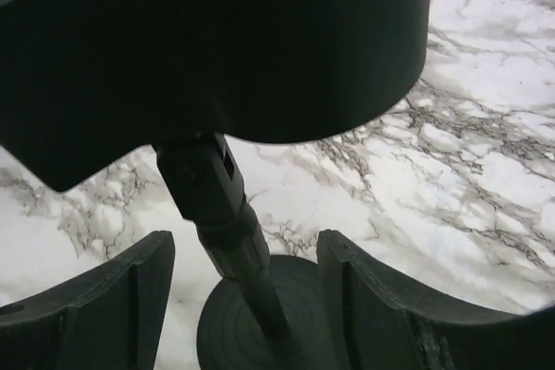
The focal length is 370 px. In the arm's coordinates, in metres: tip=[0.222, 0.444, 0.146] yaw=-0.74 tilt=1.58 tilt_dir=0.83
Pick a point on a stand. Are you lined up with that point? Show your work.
Stand: at (264, 350)
Where the gripper would land if lowered straight down: (244, 241)
Error right in the picture ≈ -0.012 m (measured parallel to the ground, though from here the point appears right of the landing spot)
Error up in the picture ≈ -0.007 m
Picture right, in the arm's axes = (cos(yaw), sin(yaw)) = (cos(-0.74), sin(-0.74)) = (0.738, -0.674)
Picture up, in the arm's axes = (-sin(yaw), cos(yaw)) = (0.674, 0.738)
Move = error right · picture right + error up · picture up = -0.012 · (0.738, -0.674) + (-0.007) · (0.674, 0.738) = (-0.014, 0.003) m
Target = tip + move = (0.222, 0.444) + (-0.014, 0.003) = (0.208, 0.447) m
Distance to move = √((-0.014)² + 0.003²) = 0.014 m
Lined up (within 0.02 m)? 0.014 < 0.02, so yes
